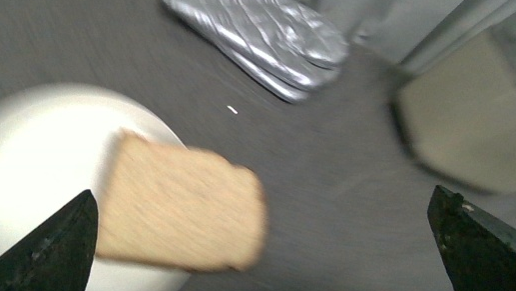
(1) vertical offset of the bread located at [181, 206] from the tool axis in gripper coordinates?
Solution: Down: 149 millimeters
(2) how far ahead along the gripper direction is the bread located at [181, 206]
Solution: 171 millimeters
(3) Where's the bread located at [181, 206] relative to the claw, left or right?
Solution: Left
